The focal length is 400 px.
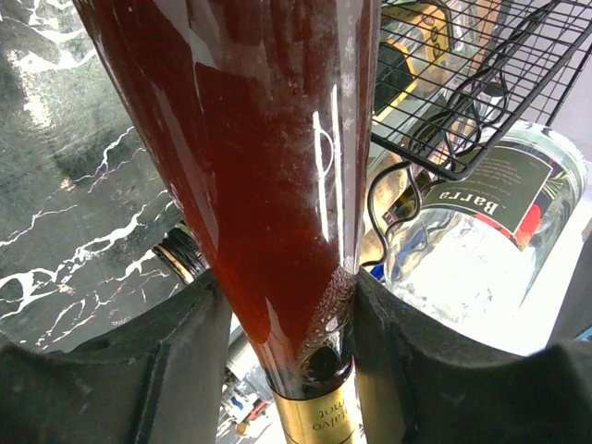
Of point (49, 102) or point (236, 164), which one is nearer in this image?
point (236, 164)

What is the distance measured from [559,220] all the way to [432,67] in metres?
0.131

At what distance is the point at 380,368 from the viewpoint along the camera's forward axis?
0.295ft

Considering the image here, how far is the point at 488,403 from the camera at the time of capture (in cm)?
4.7

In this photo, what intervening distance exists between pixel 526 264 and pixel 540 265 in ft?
0.077

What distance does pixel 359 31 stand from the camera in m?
0.067

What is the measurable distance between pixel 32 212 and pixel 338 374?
159mm

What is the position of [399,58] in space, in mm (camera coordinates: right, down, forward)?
(61, -97, 237)

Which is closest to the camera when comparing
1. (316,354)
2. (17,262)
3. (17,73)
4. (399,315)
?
(399,315)

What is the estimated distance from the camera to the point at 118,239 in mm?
237

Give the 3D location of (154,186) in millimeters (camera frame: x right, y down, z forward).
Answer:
(-84, -21, 237)

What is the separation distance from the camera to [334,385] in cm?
13.2

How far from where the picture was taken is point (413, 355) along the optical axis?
69 millimetres

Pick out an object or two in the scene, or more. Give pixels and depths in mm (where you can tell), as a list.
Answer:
- wine bottle (261, 139): 70 mm
- black wine rack (484, 65)

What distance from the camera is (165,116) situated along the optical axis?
6.8cm

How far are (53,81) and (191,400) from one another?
145 mm

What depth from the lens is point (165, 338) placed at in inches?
3.15

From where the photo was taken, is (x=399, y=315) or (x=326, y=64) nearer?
(x=326, y=64)
